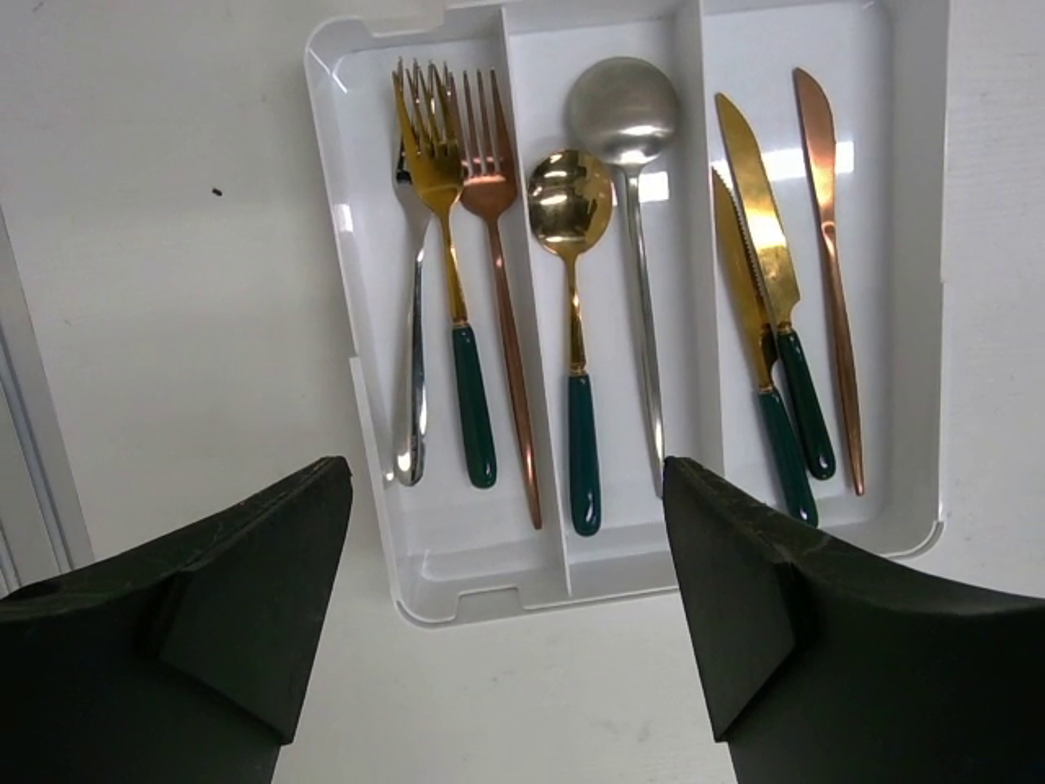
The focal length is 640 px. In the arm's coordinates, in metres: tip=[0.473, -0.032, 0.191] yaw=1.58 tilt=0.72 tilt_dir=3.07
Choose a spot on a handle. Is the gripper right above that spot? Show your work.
Handle: pixel (810, 423)
Going straight down, the gripper lands at: (492, 375)
Offset right in the picture ≈ 0.161 m
Offset up in the picture ≈ -0.025 m
Picture right, in the arm's axes = (cos(yaw), sin(yaw)) = (cos(1.58), sin(1.58)) = (-0.009, 1.000)
Picture up, in the arm's axes = (-sin(yaw), cos(yaw)) = (-1.000, -0.009)
Move = offset right × picture right + offset up × picture up = 0.161 × (-0.009, 1.000) + (-0.025) × (-1.000, -0.009) = (0.024, 0.161) m
Goal = tip + move = (0.473, -0.032) + (0.024, 0.161) = (0.497, 0.129) m
Distance to move = √(0.024² + 0.161²) = 0.163 m
Lined up (within 0.02 m)? 0.163 ≥ 0.02, so no
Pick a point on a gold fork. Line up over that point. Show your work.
Gold fork: pixel (430, 126)
Going straight down, the gripper lands at: (492, 375)
Offset right in the picture ≈ -0.026 m
Offset up in the picture ≈ 0.113 m
Picture right, in the arm's axes = (cos(yaw), sin(yaw)) = (cos(1.58), sin(1.58)) = (-0.009, 1.000)
Picture up, in the arm's axes = (-sin(yaw), cos(yaw)) = (-1.000, -0.009)
Move = offset right × picture right + offset up × picture up = -0.026 × (-0.009, 1.000) + 0.113 × (-1.000, -0.009) = (-0.113, -0.027) m
Goal = tip + move = (0.473, -0.032) + (-0.113, -0.027) = (0.360, -0.059) m
Distance to move = √((-0.113)² + (-0.027)²) = 0.116 m
Already lined up (within 0.02 m)? 0.116 ≥ 0.02, so no
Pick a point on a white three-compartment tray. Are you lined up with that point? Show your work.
White three-compartment tray: pixel (466, 554)
Going straight down, the gripper lands at: (492, 375)
Offset right in the picture ≈ -0.015 m
Offset up in the picture ≈ -0.094 m
Picture right, in the arm's axes = (cos(yaw), sin(yaw)) = (cos(1.58), sin(1.58)) = (-0.009, 1.000)
Picture up, in the arm's axes = (-sin(yaw), cos(yaw)) = (-1.000, -0.009)
Move = offset right × picture right + offset up × picture up = -0.015 × (-0.009, 1.000) + (-0.094) × (-1.000, -0.009) = (0.094, -0.014) m
Goal = tip + move = (0.473, -0.032) + (0.094, -0.014) = (0.567, -0.046) m
Distance to move = √(0.094² + (-0.014)²) = 0.095 m
Lined up (within 0.02 m)? 0.095 ≥ 0.02, so no
